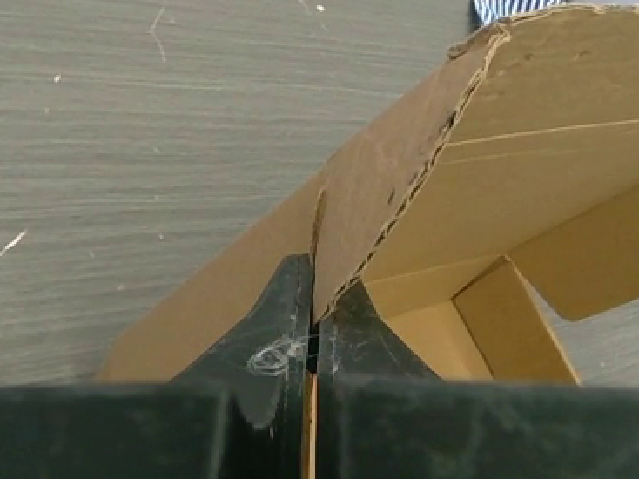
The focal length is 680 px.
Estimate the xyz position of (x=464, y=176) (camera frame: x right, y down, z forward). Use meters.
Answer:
(0.050, -0.022, 0.235)

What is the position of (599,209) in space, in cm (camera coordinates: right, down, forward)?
(15.2, -1.6, 36.9)

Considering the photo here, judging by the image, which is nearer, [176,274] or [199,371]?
[199,371]

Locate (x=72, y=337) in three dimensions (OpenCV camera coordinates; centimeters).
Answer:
(-12.5, 4.9, 34.8)

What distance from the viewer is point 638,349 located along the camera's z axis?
0.568 m

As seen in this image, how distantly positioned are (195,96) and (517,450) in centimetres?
46.0

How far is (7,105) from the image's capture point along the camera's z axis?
39.5 cm

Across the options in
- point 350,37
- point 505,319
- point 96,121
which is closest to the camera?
point 96,121

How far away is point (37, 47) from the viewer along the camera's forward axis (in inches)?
16.72

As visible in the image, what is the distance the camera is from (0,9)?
426 millimetres

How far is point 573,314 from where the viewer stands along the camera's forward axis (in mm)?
422

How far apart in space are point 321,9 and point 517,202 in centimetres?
35.7

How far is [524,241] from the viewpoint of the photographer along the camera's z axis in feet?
1.345

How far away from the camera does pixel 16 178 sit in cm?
37.5

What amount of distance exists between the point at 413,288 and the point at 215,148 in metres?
0.160

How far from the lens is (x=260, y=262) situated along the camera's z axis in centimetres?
17.3

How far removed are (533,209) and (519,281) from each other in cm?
11.6

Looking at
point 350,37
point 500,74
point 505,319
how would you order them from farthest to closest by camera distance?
point 350,37
point 505,319
point 500,74

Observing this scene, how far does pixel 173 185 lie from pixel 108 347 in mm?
114

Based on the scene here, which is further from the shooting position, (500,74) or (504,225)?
(504,225)

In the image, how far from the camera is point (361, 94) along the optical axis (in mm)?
560

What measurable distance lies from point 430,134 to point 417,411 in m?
0.076

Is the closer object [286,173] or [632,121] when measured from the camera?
[632,121]
